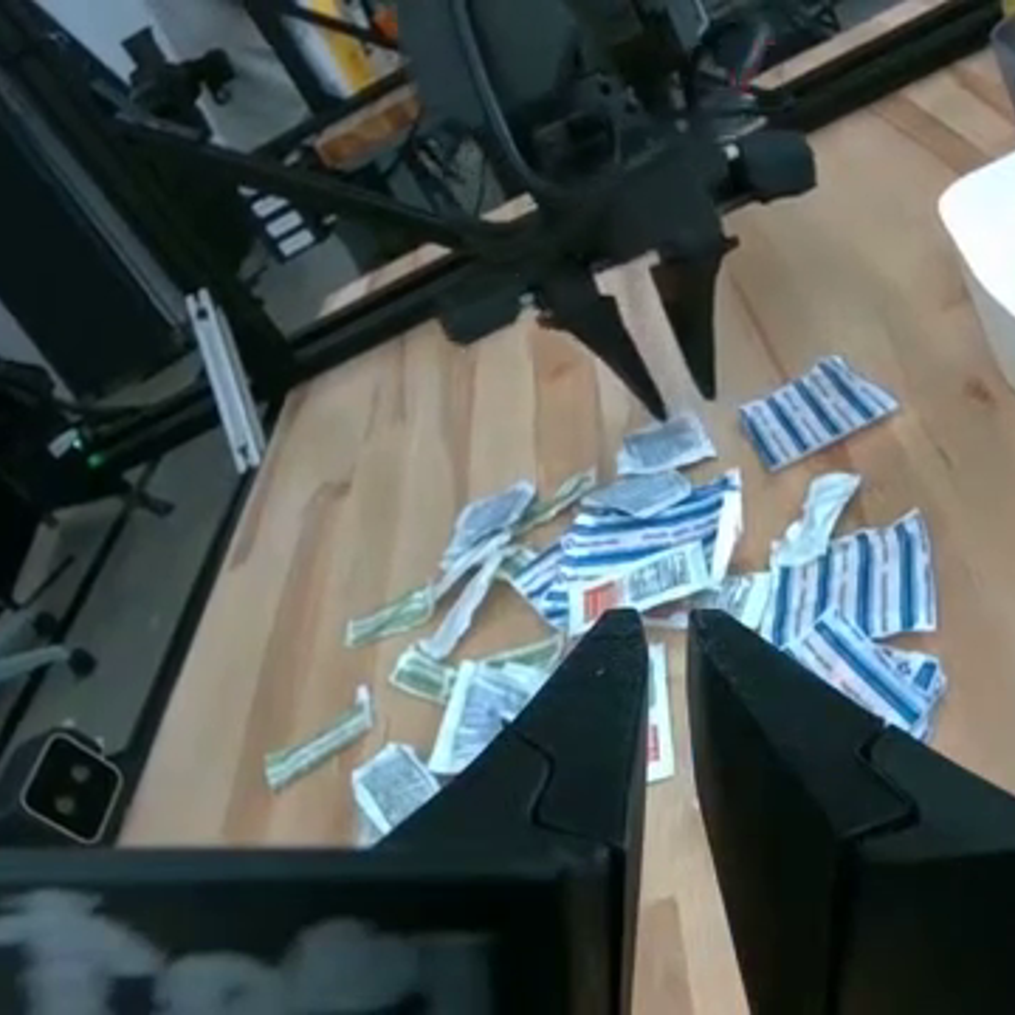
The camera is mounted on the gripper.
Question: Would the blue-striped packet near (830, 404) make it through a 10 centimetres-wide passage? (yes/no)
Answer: yes

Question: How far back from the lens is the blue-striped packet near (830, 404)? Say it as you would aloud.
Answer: forty-three centimetres

